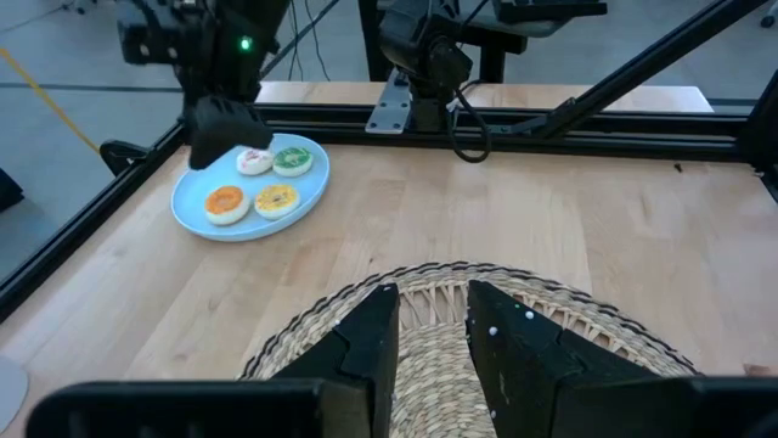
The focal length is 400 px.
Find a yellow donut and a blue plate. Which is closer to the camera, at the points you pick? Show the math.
Yellow donut: pixel (276, 201), depth: about 43.0 cm
Blue plate: pixel (198, 183), depth: about 48.2 cm
Comparison: 43.0 < 48.2
Answer: yellow donut
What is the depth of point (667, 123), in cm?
46.6
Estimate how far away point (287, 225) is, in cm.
42.1
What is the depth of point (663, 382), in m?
0.038
